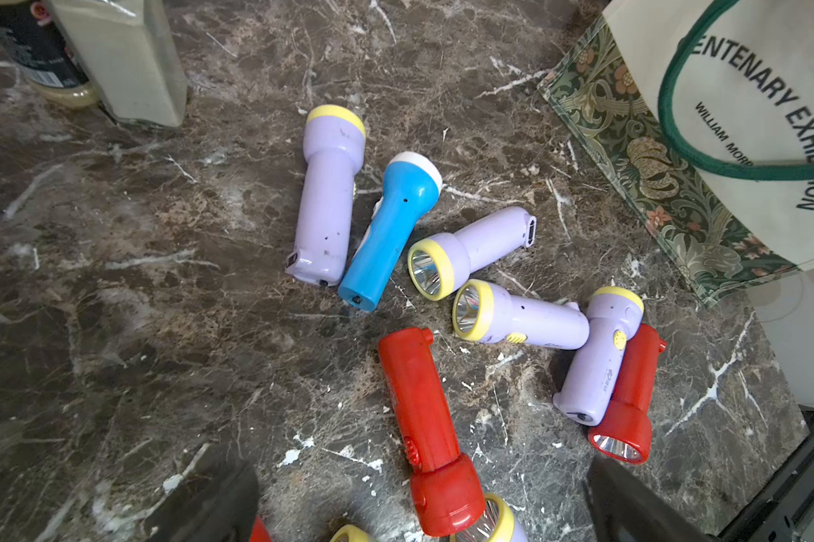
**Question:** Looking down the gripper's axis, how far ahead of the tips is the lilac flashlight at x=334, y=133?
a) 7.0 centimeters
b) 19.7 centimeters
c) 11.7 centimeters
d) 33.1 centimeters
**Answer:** b

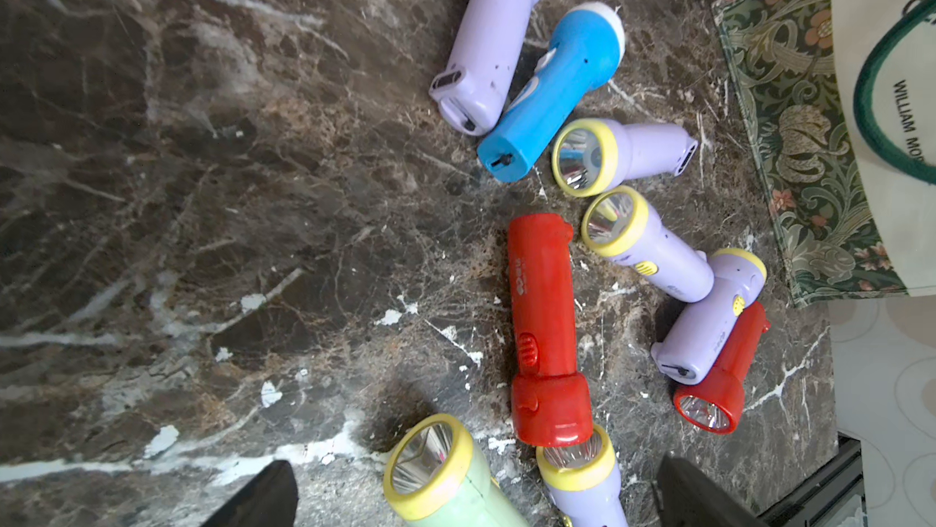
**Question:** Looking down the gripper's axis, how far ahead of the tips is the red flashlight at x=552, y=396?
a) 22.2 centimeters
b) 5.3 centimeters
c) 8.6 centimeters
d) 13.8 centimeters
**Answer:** c

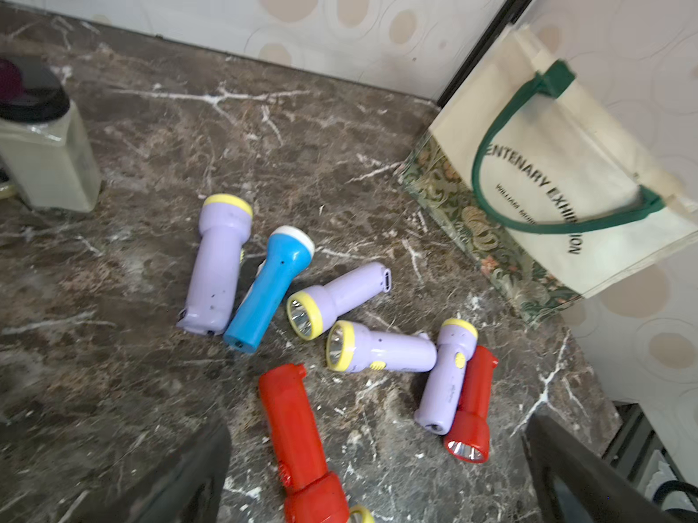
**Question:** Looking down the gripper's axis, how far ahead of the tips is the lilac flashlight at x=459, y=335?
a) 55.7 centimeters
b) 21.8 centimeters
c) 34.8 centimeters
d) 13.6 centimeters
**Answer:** b

